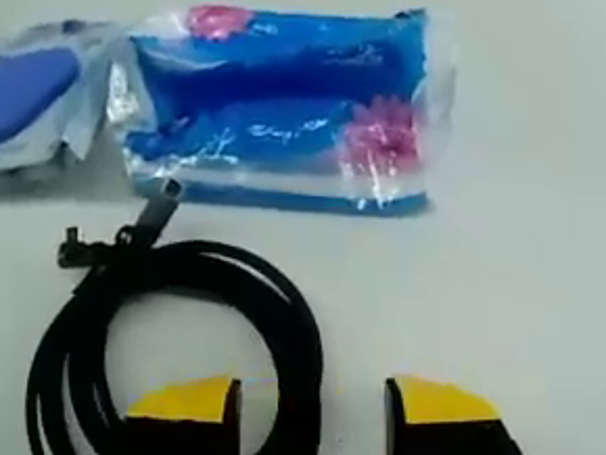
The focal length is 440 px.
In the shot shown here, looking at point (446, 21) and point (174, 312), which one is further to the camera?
point (446, 21)

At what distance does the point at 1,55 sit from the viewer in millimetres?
246

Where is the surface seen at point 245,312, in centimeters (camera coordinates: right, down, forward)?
(-1.9, 2.9, 14.9)

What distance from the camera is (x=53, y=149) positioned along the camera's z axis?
0.571 feet

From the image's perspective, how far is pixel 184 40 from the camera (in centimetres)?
18.5

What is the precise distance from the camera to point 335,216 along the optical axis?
165mm

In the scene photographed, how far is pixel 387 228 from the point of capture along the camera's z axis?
0.160 metres

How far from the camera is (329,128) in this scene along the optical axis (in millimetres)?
165

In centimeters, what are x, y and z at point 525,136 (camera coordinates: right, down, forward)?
(9.3, -3.6, 16.6)

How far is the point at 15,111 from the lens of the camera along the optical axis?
0.204 metres

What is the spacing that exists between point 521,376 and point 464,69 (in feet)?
0.445

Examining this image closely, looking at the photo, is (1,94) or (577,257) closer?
(577,257)

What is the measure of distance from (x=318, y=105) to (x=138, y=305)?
10.4 cm

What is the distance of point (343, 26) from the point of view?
7.75 inches

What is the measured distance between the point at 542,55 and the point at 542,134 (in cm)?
5.1

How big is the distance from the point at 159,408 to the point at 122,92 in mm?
140

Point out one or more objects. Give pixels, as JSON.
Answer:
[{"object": "limp coiled black cable", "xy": [170, 360]}]

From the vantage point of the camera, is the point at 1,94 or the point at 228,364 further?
the point at 1,94
